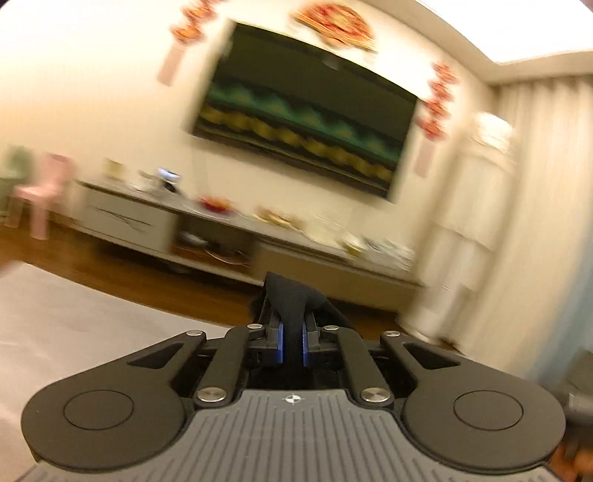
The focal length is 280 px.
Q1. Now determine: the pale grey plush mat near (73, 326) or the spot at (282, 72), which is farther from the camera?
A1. The spot at (282, 72).

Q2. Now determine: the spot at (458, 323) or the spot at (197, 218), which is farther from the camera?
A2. The spot at (458, 323).

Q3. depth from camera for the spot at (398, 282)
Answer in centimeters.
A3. The depth is 167 cm.

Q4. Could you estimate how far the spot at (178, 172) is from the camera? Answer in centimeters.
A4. About 161 cm from the camera.

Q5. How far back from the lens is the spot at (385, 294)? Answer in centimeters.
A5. It's 168 cm away.

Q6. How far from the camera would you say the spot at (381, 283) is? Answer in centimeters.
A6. The spot at (381, 283) sits about 165 cm away.

